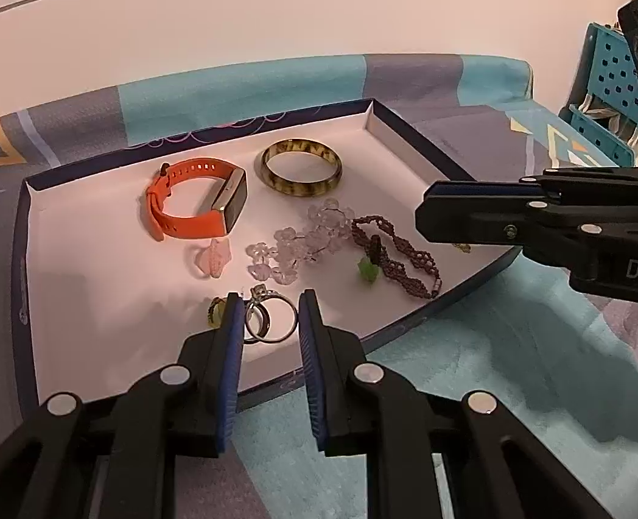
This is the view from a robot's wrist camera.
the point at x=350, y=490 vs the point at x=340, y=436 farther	the point at x=350, y=490
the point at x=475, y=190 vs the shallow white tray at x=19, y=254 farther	the shallow white tray at x=19, y=254
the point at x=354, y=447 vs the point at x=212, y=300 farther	the point at x=212, y=300
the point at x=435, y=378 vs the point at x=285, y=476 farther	the point at x=435, y=378
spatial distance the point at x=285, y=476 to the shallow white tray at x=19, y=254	0.18 meters
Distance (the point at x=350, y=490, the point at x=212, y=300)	0.12 meters
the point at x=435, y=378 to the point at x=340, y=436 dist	0.13 meters
